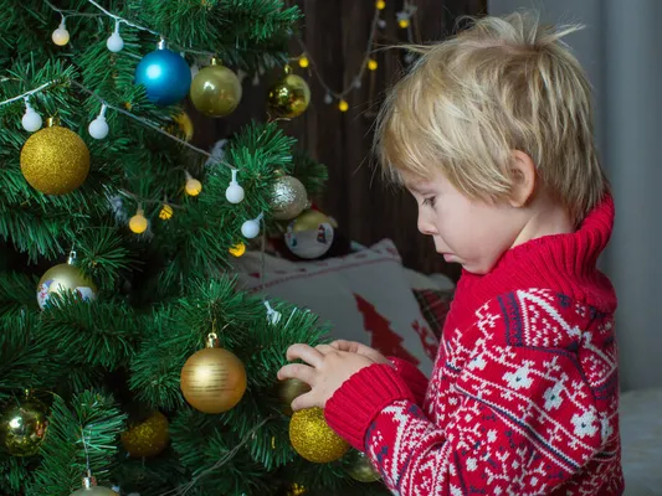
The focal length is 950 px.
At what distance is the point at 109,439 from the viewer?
0.89m

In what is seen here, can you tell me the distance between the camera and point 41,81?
0.99 metres

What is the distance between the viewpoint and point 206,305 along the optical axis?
1.02m

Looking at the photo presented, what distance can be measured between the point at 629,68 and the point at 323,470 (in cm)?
161

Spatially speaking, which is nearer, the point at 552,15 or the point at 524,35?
the point at 524,35

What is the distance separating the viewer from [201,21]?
1.13 m

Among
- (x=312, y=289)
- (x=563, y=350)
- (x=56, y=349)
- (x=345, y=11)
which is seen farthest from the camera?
(x=345, y=11)

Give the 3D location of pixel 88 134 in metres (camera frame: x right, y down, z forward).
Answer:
(-0.29, -0.13, 1.12)

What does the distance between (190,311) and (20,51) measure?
0.45 meters

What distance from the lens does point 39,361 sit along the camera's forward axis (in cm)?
101

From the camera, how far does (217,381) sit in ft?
3.16

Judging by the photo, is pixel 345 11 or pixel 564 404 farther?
pixel 345 11

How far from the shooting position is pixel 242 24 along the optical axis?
120 cm

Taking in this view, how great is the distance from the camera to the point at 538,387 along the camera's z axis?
789 millimetres

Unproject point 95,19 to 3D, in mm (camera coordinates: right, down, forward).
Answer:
(-309, -300, 1242)

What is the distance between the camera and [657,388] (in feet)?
6.83

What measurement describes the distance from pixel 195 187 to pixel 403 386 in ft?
1.43

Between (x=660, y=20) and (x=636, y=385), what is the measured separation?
0.93 metres

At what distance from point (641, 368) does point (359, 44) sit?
1.11 m

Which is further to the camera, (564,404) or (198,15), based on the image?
(198,15)

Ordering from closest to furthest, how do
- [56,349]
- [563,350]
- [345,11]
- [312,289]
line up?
[563,350] → [56,349] → [312,289] → [345,11]

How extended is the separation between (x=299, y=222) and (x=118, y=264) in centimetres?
39

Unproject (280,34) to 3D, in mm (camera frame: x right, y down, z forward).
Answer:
(-71, -301, 1327)
